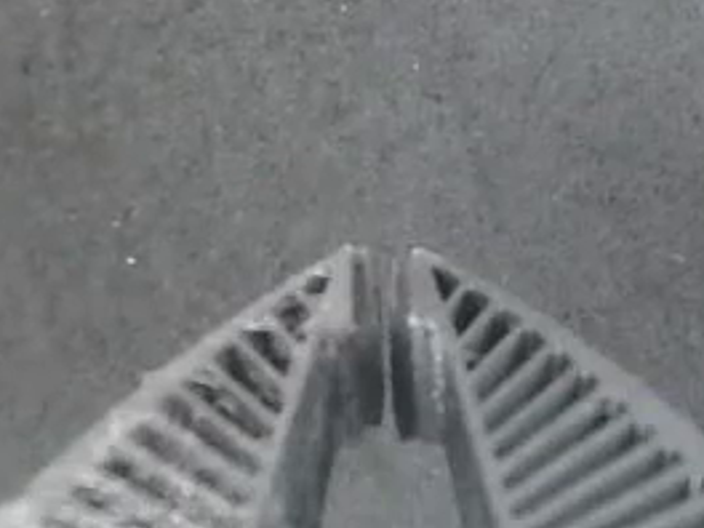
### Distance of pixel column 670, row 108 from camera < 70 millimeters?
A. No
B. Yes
A. No

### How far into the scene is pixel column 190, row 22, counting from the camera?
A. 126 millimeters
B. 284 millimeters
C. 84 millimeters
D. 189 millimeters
D. 189 millimeters

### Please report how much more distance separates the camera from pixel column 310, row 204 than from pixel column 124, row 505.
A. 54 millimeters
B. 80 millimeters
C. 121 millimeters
B. 80 millimeters

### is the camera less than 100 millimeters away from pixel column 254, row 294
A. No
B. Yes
A. No

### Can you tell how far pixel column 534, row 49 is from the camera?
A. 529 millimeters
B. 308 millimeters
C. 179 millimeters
C. 179 millimeters

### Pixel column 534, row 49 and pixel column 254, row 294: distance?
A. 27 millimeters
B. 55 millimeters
B. 55 millimeters

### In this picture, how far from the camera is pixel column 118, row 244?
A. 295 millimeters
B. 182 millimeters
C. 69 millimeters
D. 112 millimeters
B. 182 millimeters

